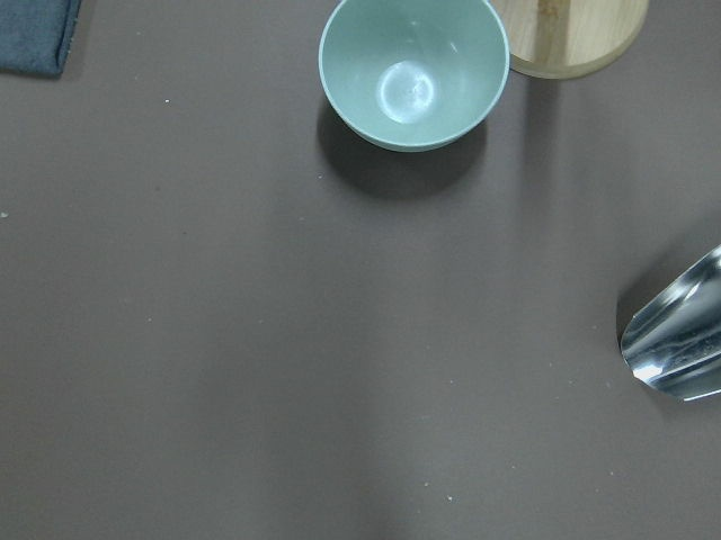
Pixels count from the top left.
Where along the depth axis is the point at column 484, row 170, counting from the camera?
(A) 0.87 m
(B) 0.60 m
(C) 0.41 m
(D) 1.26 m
(C)
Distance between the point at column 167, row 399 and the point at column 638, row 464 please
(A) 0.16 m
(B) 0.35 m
(B)
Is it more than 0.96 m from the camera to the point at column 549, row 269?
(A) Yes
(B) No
(B)
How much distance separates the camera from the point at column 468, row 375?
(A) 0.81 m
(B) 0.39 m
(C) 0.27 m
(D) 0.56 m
(B)
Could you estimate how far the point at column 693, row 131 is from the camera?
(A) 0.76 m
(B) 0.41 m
(B)
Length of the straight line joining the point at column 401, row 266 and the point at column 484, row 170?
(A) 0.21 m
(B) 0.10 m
(B)
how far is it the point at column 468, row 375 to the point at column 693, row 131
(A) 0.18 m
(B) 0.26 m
(B)
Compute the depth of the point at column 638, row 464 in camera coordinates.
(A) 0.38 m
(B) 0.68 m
(A)
